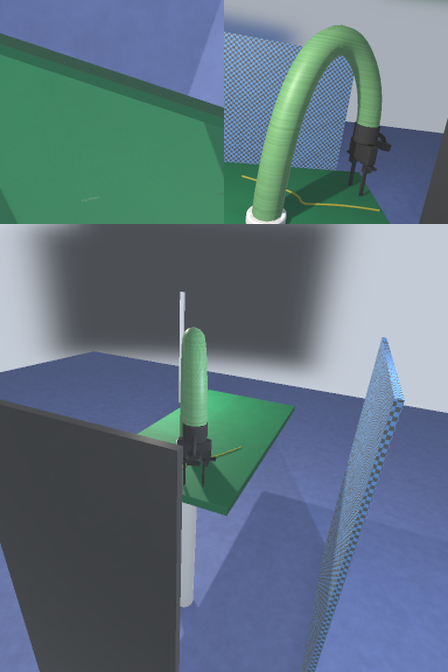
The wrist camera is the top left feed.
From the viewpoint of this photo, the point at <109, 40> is 1.04m away.
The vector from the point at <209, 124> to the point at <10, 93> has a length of 0.04m.
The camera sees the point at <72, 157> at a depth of 0.14m.
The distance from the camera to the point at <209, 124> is 0.13m.
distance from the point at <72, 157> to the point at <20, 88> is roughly 0.02m
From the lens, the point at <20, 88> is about 0.14m away.
